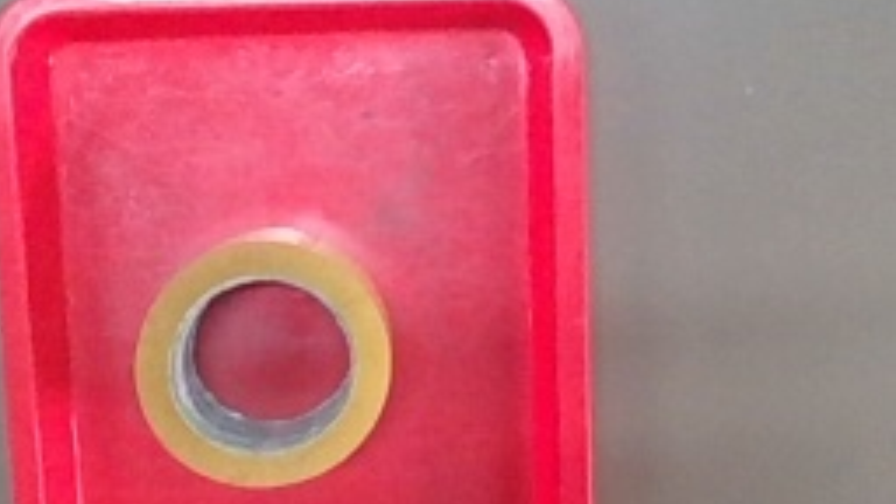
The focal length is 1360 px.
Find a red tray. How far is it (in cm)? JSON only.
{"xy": [344, 138], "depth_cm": 62.8}
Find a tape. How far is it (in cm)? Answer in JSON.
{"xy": [236, 446], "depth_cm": 60.3}
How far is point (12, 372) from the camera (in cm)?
61.2
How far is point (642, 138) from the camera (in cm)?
63.1
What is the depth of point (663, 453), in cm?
65.2
